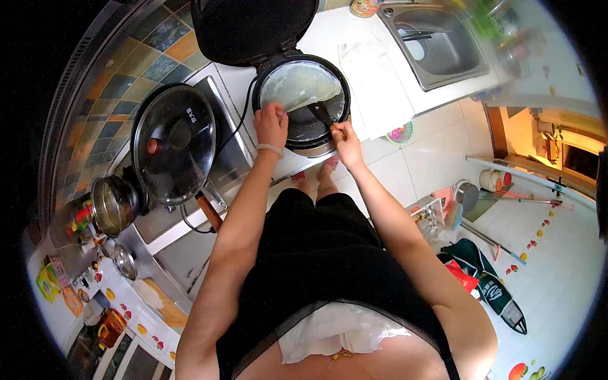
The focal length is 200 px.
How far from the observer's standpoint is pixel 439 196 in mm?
1393

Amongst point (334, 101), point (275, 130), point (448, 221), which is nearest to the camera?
point (275, 130)

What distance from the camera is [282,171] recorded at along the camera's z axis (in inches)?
23.75

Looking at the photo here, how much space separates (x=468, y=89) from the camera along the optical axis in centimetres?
53.3

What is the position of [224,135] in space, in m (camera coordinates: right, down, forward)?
(-0.277, -0.185, 0.543)

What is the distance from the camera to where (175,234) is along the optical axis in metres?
0.608

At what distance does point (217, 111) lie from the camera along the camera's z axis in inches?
20.31

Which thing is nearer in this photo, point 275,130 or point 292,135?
point 275,130

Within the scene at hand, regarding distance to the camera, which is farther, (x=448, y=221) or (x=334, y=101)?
(x=448, y=221)

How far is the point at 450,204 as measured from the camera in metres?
1.383

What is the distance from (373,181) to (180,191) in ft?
1.702

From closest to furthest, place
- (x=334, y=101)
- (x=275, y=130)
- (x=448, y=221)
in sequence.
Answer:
(x=275, y=130), (x=334, y=101), (x=448, y=221)

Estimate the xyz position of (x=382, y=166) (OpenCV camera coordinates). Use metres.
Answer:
(0.539, -0.228, 1.456)

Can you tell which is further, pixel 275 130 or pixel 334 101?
pixel 334 101

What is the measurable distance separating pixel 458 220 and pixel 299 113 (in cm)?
147.6

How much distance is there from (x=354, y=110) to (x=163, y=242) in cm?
88.5

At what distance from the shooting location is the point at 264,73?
1.530 feet

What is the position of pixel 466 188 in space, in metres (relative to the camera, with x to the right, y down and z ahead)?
(1.336, -0.062, 1.325)

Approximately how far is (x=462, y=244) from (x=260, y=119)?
4.820 ft

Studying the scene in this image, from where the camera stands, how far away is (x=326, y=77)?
1.625 feet

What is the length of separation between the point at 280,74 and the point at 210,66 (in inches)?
10.24

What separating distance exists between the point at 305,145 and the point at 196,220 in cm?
47.7

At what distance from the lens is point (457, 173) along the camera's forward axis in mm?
1343
